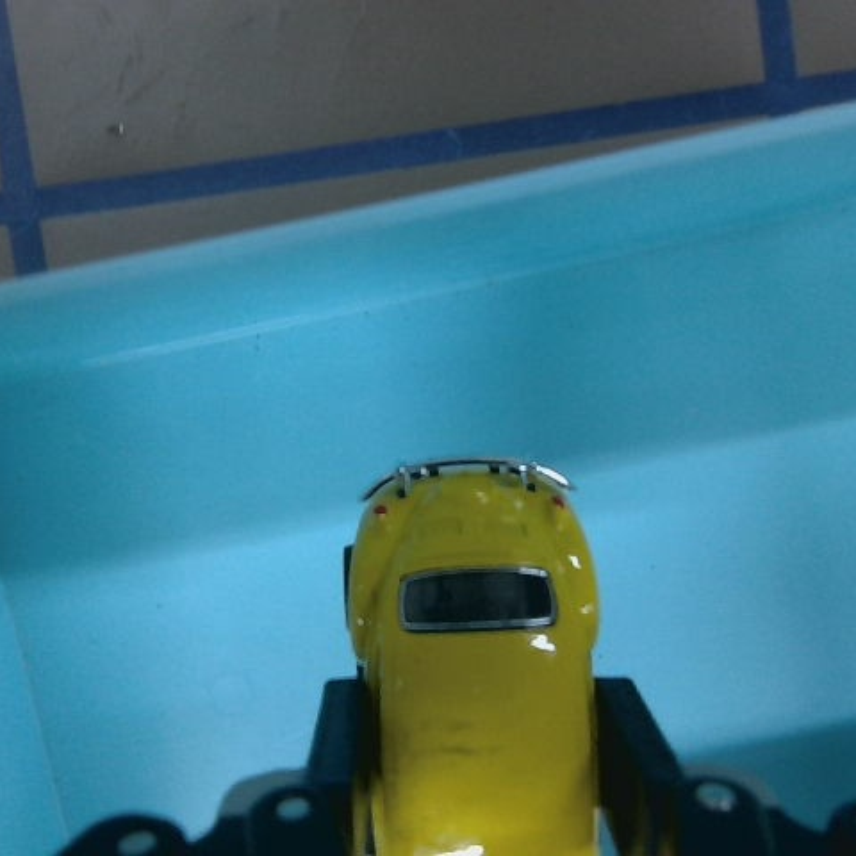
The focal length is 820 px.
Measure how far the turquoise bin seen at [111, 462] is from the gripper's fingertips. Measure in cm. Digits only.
15.4
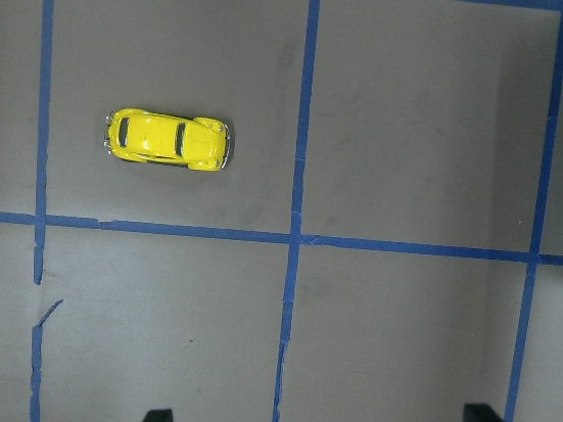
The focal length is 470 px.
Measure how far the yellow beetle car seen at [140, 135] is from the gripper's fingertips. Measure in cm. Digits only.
33.3
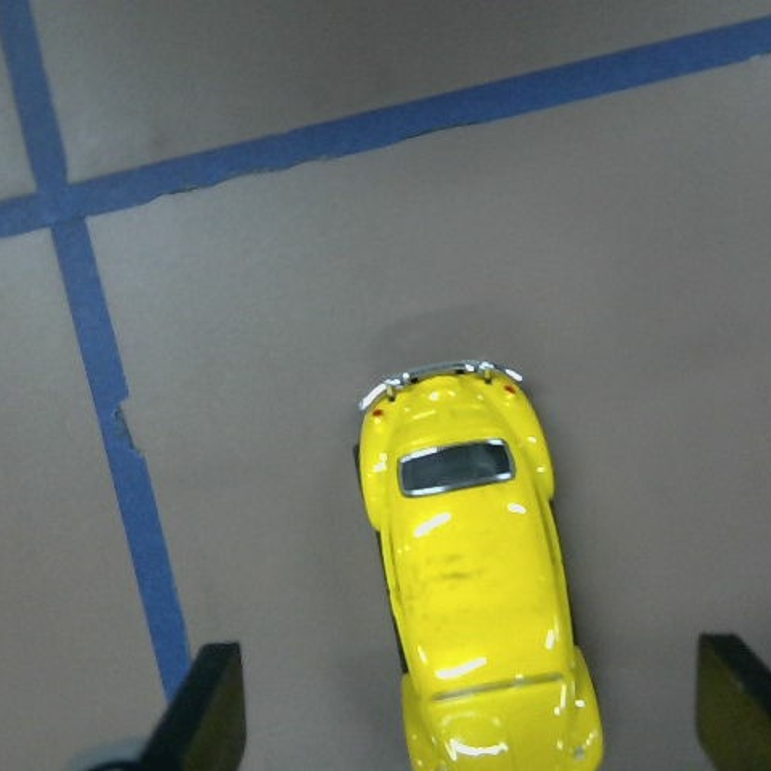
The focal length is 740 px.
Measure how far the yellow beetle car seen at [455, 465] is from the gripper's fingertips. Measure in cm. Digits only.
4.2
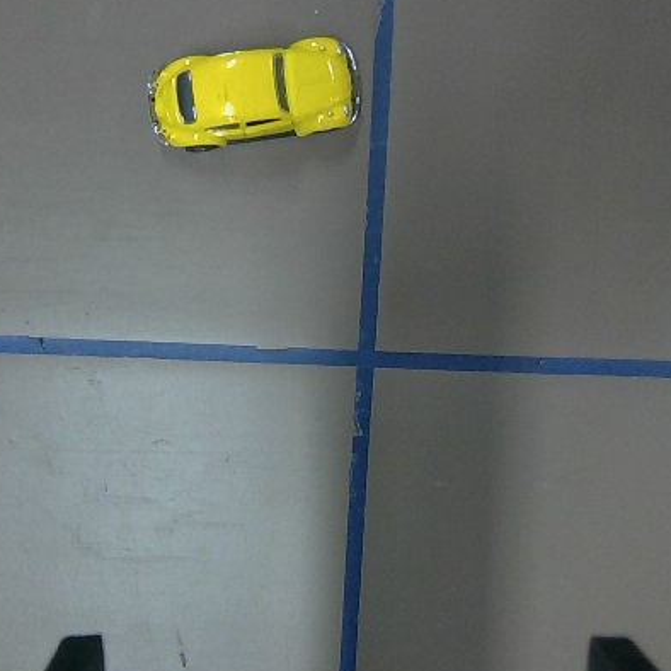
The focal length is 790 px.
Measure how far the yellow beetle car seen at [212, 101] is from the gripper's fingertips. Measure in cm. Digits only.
32.3
